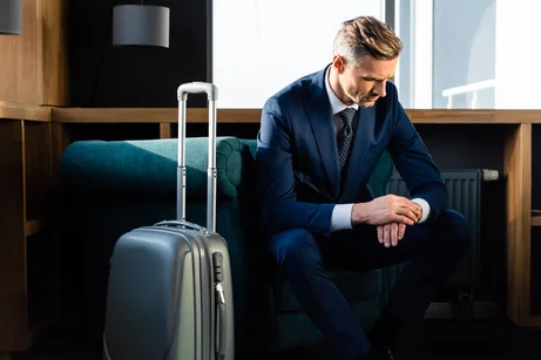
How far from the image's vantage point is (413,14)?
7.73 metres

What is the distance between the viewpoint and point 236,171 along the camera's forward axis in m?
2.48

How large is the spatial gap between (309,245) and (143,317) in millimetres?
499

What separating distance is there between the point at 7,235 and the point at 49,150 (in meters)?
0.52

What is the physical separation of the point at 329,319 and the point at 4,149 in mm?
1227

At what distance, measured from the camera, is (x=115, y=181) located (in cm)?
260

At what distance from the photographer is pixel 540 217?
11.4ft

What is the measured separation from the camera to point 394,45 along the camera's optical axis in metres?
2.48

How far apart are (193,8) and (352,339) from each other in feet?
7.20

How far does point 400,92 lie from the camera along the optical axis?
5.34m

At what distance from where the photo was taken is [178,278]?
208cm

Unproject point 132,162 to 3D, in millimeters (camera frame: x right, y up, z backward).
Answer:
(-393, 50, -2562)

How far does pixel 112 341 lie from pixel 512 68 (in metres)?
4.92

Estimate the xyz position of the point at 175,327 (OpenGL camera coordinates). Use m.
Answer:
(-0.22, -0.34, -2.08)

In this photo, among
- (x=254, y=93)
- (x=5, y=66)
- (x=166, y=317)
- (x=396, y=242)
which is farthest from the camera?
(x=254, y=93)

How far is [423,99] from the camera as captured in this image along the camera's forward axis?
330 inches

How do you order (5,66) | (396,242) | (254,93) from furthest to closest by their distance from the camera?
(254,93) → (5,66) → (396,242)

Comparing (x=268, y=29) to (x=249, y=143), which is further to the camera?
(x=268, y=29)

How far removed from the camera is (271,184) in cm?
251

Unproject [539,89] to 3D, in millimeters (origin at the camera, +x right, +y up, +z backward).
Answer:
(1523, 512, -5140)

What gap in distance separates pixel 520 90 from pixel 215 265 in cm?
445

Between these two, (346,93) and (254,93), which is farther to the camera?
(254,93)

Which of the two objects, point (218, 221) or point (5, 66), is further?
point (5, 66)
